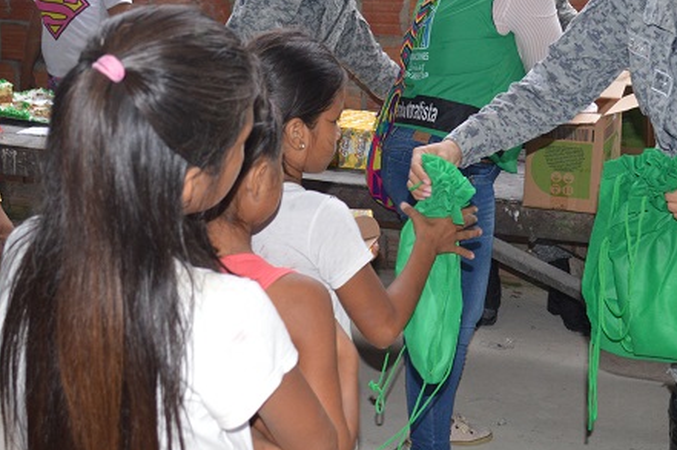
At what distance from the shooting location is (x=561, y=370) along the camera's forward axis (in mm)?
4509

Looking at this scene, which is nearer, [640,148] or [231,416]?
[231,416]

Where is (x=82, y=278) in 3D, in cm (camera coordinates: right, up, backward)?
(-34, -7, -134)

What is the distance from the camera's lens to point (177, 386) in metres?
1.36

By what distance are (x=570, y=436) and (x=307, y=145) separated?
230 cm

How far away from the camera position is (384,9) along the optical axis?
5.22m

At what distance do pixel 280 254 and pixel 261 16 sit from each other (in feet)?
4.03

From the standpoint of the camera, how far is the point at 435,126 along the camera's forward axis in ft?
10.4

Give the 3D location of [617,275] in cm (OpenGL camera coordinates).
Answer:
(62, -11, -220)

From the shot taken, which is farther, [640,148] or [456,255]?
[640,148]

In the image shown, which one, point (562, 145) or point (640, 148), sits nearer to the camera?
point (562, 145)

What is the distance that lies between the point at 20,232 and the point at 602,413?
122 inches

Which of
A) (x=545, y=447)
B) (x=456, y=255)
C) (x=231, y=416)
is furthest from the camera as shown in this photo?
(x=545, y=447)

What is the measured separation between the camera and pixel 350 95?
18.1 ft

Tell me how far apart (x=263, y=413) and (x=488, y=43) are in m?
1.96

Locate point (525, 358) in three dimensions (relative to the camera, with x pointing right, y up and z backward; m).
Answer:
(0.88, -0.62, -4.66)

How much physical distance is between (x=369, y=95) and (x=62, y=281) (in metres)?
4.08

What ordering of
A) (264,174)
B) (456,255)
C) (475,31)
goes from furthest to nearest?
(475,31), (456,255), (264,174)

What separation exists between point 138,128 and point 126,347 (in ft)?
0.96

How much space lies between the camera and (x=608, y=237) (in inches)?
88.1

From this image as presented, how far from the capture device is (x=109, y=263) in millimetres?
1329

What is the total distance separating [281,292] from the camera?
1.64 metres

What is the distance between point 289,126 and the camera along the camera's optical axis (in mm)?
2077
